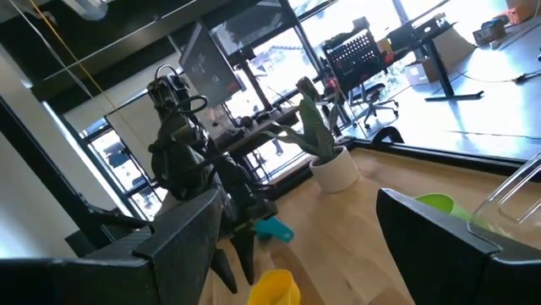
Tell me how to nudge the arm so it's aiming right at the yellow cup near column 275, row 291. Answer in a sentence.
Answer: It needs 0.5 inches to the left and 10.7 inches down.
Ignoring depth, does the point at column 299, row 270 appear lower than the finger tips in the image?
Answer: Yes.
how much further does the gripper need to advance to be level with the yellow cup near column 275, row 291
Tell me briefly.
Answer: Roughly 8.1 inches ahead of the tips.
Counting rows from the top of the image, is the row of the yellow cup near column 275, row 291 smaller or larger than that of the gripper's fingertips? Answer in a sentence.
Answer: The row number is larger for the yellow cup near column 275, row 291.
